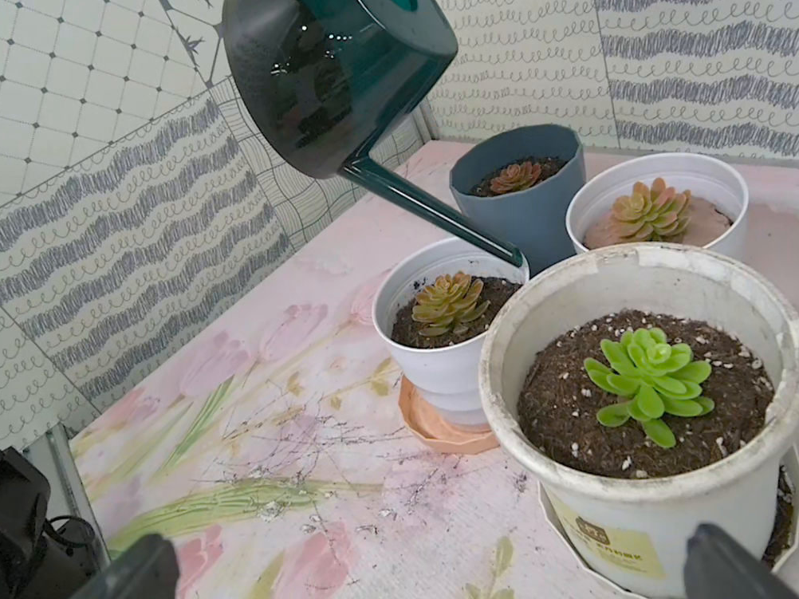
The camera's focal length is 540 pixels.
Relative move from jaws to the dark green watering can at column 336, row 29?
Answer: Left 6.1 cm, up 5.1 cm and forward 31.9 cm
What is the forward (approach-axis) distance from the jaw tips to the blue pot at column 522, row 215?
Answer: 39.9 cm
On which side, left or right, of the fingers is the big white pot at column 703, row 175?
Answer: Right
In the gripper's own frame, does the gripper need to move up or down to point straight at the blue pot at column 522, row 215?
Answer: Down
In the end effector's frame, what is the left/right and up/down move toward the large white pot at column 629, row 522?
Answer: Right 9.9 cm and down 13.8 cm
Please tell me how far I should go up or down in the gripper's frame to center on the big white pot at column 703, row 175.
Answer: Down 5.4 cm
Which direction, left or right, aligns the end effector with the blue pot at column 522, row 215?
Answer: Right
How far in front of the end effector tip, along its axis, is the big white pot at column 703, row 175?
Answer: 34.8 cm
